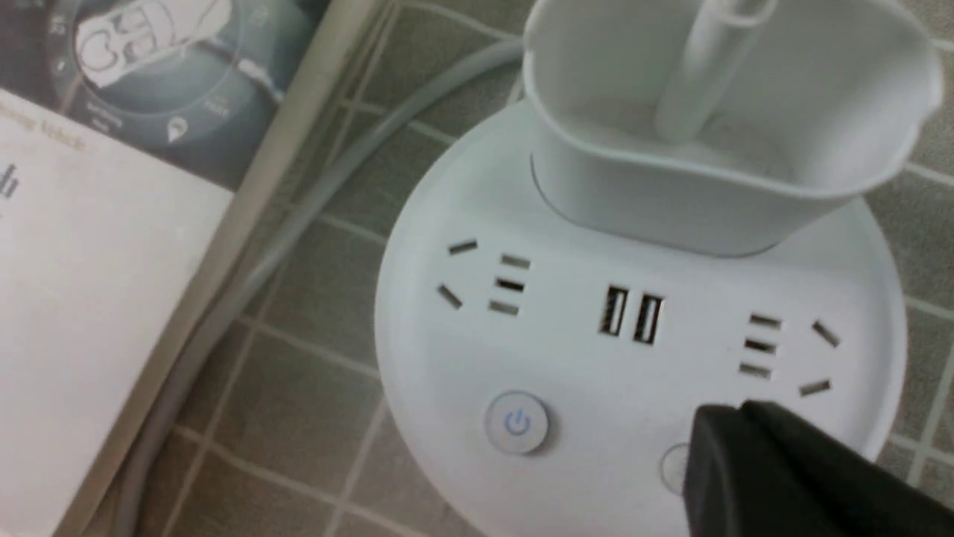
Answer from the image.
Question: Does the blue-lit button stretch wider than 3 cm? Yes or no?
Answer: No

Question: how far away is the blue-lit button from the camera in this shot
In centimeters, please. Number only.
Answer: 17

